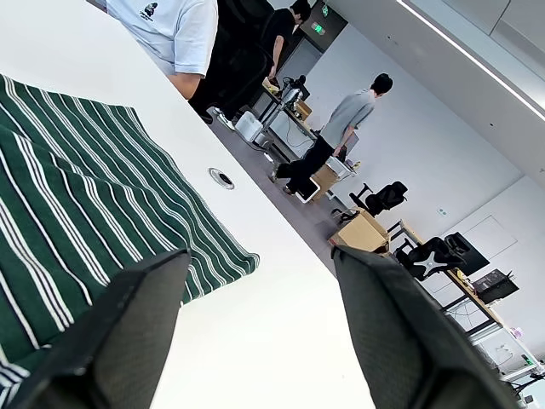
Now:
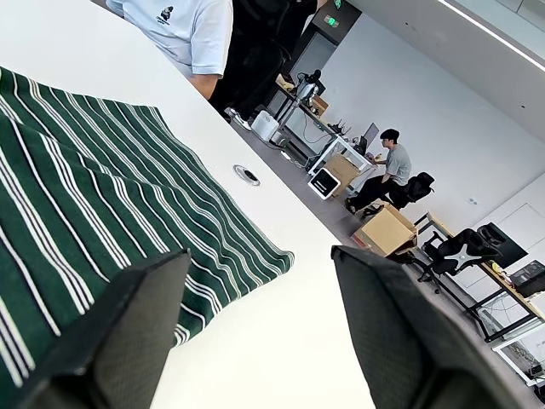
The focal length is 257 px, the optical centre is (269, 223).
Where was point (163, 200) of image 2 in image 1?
[134, 201]
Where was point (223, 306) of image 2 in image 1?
[184, 303]
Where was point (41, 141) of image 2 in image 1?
[14, 140]
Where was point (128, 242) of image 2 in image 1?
[95, 240]
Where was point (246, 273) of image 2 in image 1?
[211, 273]
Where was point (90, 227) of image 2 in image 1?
[59, 225]
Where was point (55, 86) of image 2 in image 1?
[31, 84]
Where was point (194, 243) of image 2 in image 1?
[162, 243]
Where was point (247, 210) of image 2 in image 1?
[218, 213]
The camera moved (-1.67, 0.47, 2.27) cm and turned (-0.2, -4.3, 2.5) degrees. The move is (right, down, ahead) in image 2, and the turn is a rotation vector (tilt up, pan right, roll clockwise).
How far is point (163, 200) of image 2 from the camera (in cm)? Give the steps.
In image 1: (134, 201)
Lens distortion: small
Corrected for the turn = (134, 201) rotated by (0.2, 4.3, -2.5) degrees = (157, 206)
Parallax in x = 157 - 163 = -6 px, too small to triangulate
Depth ≈ 26.8 cm
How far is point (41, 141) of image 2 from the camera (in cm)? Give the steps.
In image 1: (14, 140)
Lens distortion: small
Corrected for the turn = (14, 140) rotated by (0.2, 4.3, -2.5) degrees = (46, 155)
Parallax in y = 155 - 141 = 14 px
Pixels from centre = 155 - 223 = -68 px
Depth = (focal length × move down - pixels from centre × move ahead) / parallax = (257 × 0.47 - (-68) × 2.27) / 14 = (120.79 - (-154.36)) / 14 = 275.15 / 14 = 19.7 cm
